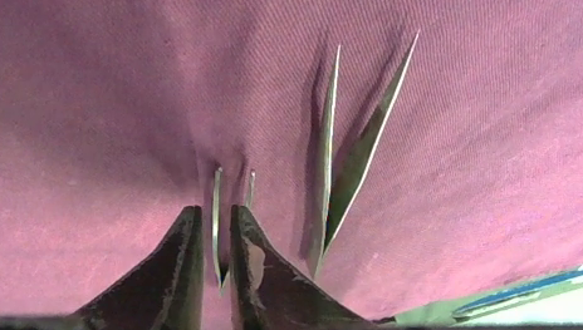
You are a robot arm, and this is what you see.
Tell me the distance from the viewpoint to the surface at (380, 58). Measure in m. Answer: That's 0.124 m.
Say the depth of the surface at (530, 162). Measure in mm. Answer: About 207 mm from the camera.
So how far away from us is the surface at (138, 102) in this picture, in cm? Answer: Around 10.9 cm.
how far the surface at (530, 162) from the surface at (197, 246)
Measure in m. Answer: Roughly 0.140 m in a straight line.
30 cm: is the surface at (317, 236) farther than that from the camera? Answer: no
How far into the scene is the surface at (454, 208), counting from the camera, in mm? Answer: Roughly 224 mm from the viewpoint.
